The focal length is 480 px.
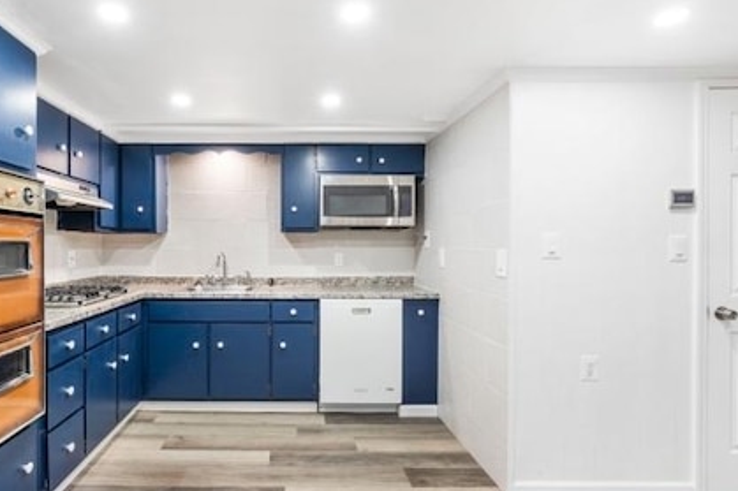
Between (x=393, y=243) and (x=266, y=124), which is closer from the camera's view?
(x=266, y=124)

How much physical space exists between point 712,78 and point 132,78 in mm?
3071

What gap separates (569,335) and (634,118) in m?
1.17

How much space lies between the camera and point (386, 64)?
2502 mm

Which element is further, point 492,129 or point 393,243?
point 393,243

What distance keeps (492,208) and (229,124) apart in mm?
2019

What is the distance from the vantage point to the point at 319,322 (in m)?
3.74

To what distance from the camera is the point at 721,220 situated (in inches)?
109

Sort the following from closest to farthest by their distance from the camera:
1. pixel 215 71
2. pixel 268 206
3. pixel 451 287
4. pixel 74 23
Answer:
pixel 74 23, pixel 215 71, pixel 451 287, pixel 268 206

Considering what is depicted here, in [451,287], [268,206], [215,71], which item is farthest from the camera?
[268,206]

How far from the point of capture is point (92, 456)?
2.66 metres

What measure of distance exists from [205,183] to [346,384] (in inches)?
84.2

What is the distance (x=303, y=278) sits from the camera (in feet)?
14.1

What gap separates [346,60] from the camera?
95.4 inches

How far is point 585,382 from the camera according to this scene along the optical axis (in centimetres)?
268

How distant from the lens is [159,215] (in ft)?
12.6

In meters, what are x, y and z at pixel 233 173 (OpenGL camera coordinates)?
(-1.25, 0.66, -4.21)

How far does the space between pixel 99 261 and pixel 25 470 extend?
95.4 inches

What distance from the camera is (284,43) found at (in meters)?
2.17

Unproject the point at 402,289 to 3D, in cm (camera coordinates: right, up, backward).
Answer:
(25, -37, -411)

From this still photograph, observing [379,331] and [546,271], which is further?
[379,331]

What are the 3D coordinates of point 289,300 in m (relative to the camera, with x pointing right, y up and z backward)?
(-0.65, -0.43, -3.71)

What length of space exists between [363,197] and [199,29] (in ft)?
7.22
